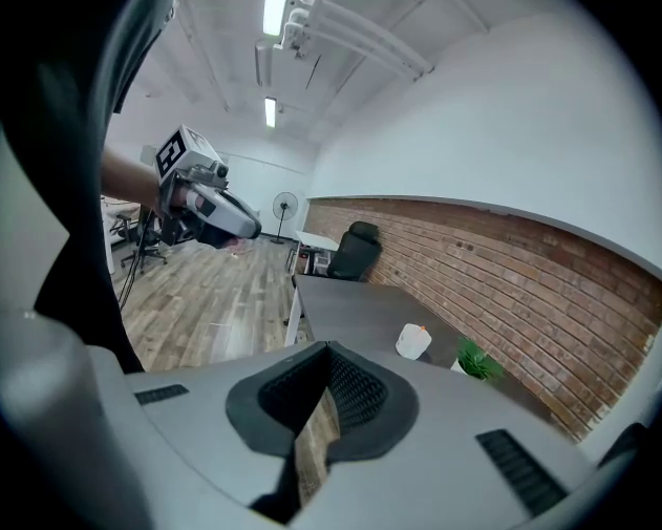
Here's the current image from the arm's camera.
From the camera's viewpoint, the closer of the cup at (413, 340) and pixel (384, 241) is the cup at (413, 340).
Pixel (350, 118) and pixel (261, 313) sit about 339 cm from each other.
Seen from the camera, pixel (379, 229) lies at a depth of 150 cm.
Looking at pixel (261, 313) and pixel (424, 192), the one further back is pixel (261, 313).
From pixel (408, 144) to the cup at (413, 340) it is 142 cm.
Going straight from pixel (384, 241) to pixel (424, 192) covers 58 cm.
